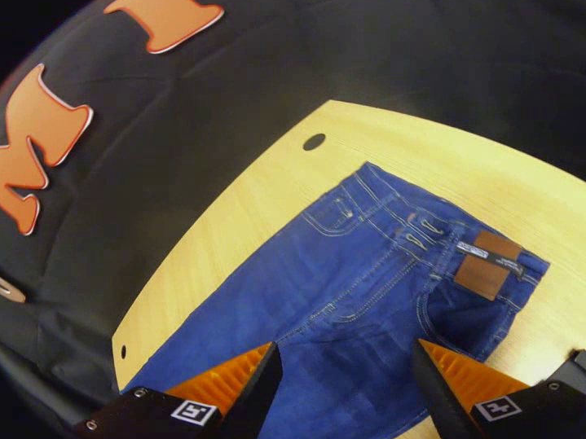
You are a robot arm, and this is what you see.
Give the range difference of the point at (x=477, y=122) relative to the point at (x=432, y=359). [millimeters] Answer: 415 millimeters
